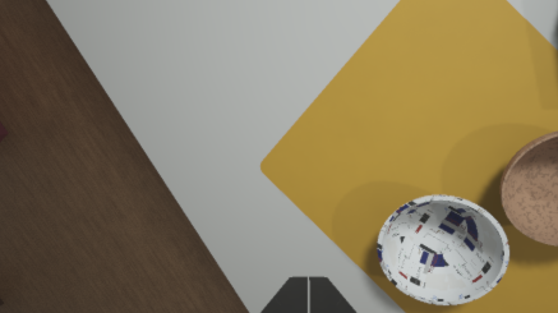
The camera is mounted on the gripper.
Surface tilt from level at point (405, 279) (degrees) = 70°
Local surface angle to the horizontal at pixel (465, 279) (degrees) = 67°
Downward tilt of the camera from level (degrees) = 64°
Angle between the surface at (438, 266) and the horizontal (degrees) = 61°
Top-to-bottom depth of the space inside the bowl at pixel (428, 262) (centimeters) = 4.7 cm
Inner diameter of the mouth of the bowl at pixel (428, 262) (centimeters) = 9.7 cm
